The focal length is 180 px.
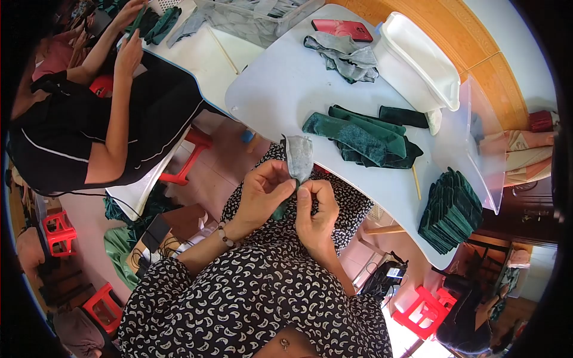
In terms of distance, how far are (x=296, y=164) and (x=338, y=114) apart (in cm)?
13.8

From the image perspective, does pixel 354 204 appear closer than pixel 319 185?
No

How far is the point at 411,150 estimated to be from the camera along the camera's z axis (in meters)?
0.343

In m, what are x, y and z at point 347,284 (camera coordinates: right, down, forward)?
(0.136, 0.246, 0.342)

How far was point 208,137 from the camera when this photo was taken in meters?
0.965

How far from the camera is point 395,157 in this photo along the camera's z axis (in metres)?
0.341

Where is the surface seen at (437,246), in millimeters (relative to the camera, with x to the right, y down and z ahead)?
(414, 197, 345)

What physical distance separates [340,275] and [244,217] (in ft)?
0.778

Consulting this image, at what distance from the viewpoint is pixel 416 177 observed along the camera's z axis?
14.37 inches

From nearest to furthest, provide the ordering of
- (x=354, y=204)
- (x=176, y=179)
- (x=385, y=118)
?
(x=385, y=118), (x=354, y=204), (x=176, y=179)

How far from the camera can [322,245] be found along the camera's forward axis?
0.930ft

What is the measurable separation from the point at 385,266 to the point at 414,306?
2.899 feet

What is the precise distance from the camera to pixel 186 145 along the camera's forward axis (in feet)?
2.802

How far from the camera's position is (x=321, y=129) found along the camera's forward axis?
327mm

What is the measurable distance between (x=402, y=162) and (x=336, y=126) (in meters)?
0.179

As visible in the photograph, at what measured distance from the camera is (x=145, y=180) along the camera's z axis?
1.820ft

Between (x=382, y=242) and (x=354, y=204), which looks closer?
(x=354, y=204)

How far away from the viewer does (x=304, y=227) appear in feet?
0.890

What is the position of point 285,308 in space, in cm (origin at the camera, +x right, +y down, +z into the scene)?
(-0.2, 16.3, 18.0)

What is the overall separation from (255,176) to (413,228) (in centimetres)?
39.6

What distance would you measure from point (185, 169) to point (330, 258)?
2.799 ft

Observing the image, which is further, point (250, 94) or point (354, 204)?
point (354, 204)

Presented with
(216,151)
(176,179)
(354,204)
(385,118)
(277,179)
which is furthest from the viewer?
(216,151)
